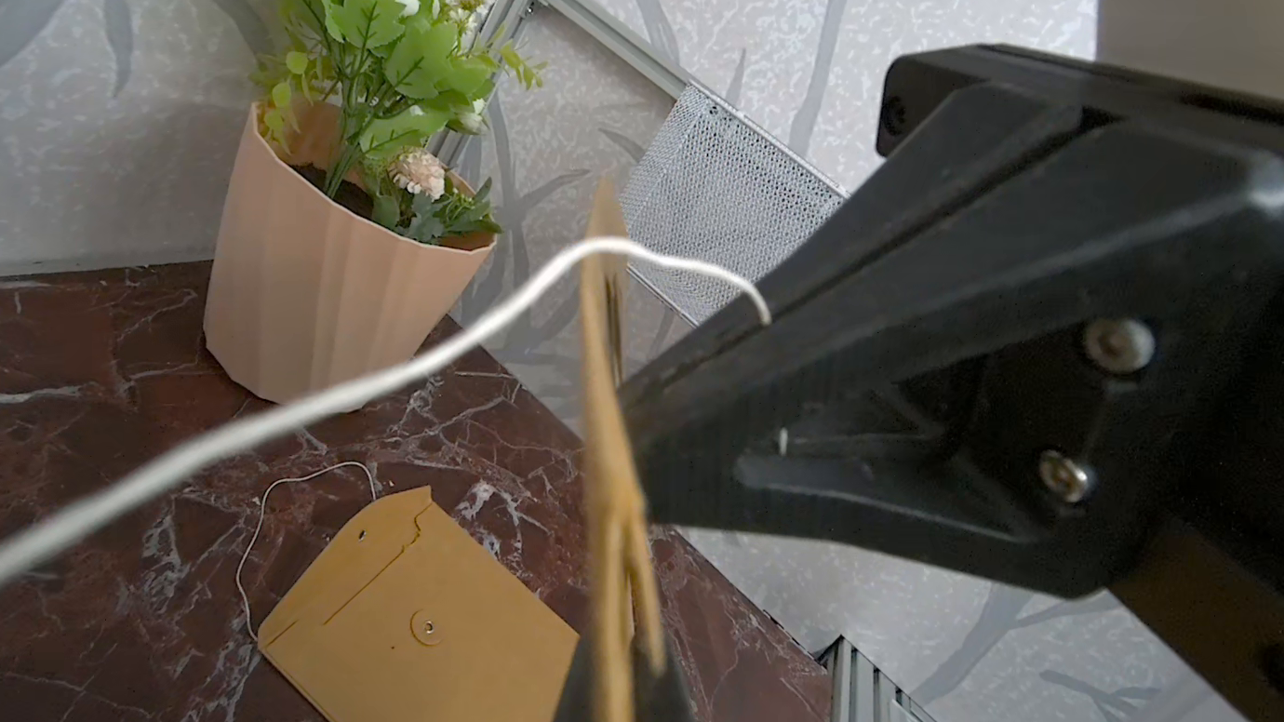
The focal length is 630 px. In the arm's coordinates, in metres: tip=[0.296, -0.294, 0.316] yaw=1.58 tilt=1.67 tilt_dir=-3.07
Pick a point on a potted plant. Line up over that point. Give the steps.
Potted plant: at (354, 242)
Spot straight below the gripper: (627, 657)
Error right in the picture ~ -0.141 m
Error up in the picture ~ 0.343 m
Picture right, in the arm's axes = (cos(yaw), sin(yaw)) = (cos(1.58), sin(1.58)) = (-0.009, 1.000)
Picture up, in the arm's axes = (-sin(yaw), cos(yaw)) = (-1.000, -0.009)
Move = error right * picture right + error up * picture up = -0.141 * (-0.009, 1.000) + 0.343 * (-1.000, -0.009) = (-0.342, -0.144) m
Target = tip + move = (0.296, -0.294) + (-0.342, -0.144) = (-0.046, -0.438) m
Distance to move = sqrt((-0.342)**2 + (-0.144)**2) = 0.371 m
Lined up to begin with (within 0.02 m)? 0.371 >= 0.02, so no
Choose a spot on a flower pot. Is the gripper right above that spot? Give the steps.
Flower pot: at (328, 296)
Spot straight below the gripper: (627, 657)
Error right in the picture ~ -0.143 m
Error up in the picture ~ 0.350 m
Picture right, in the arm's axes = (cos(yaw), sin(yaw)) = (cos(1.58), sin(1.58)) = (-0.009, 1.000)
Picture up, in the arm's axes = (-sin(yaw), cos(yaw)) = (-1.000, -0.009)
Move = error right * picture right + error up * picture up = -0.143 * (-0.009, 1.000) + 0.350 * (-1.000, -0.009) = (-0.349, -0.146) m
Target = tip + move = (0.296, -0.294) + (-0.349, -0.146) = (-0.053, -0.440) m
Distance to move = sqrt((-0.349)**2 + (-0.146)**2) = 0.378 m
Lined up (within 0.02 m)? 0.378 >= 0.02, so no
